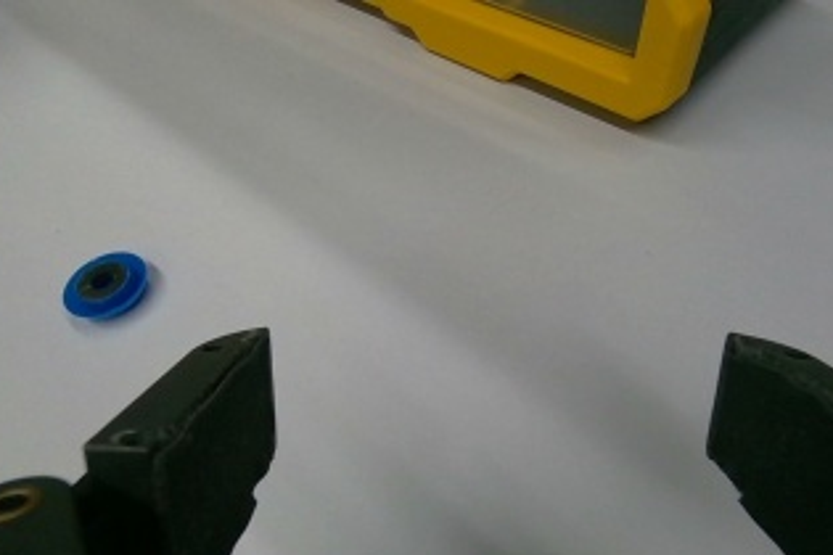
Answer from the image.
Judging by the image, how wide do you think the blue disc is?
28 millimeters.
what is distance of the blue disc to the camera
203 millimeters.
